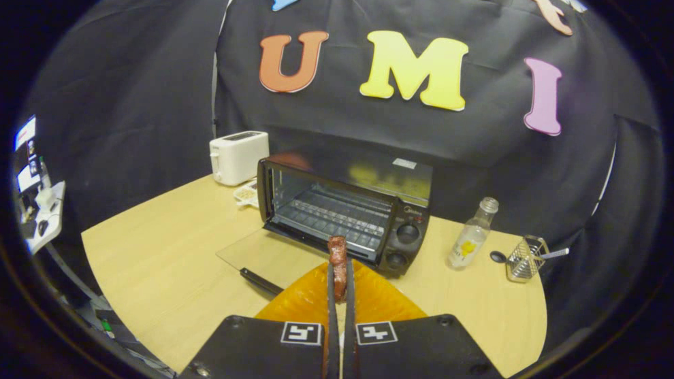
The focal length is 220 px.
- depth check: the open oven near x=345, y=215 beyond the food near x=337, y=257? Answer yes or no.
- Yes.
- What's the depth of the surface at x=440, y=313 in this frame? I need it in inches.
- I'd say 12.4 in.
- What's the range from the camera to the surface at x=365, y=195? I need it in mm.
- 364 mm.
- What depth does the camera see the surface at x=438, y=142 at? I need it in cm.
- Maybe 63.7 cm.
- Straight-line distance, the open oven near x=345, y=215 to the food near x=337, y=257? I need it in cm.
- The distance is about 41.7 cm.
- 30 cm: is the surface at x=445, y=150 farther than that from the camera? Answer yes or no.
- Yes.
